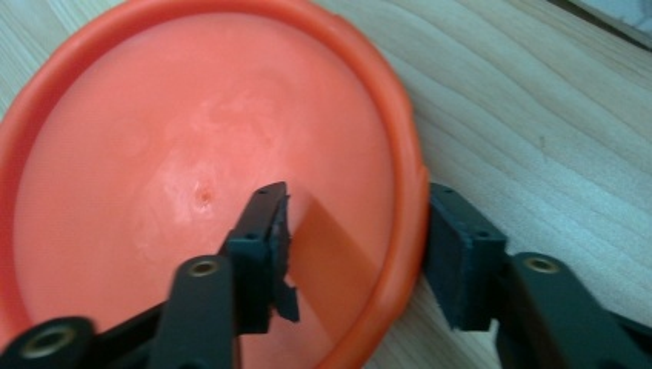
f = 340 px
Of pixel <563, 88> and pixel <382, 237>, the more distant from the viewpoint is pixel <563, 88>.
From the viewpoint of this photo, the orange plate located at <191, 176> is 4.0 inches away.
Measured from the camera, pixel <406, 205> is 3.2 inches away.
The direct distance between pixel <320, 142> and the orange plate located at <191, 176> works out to 1.6 inches.
From the viewpoint of this photo, pixel <137, 120> is 4.4 inches away.
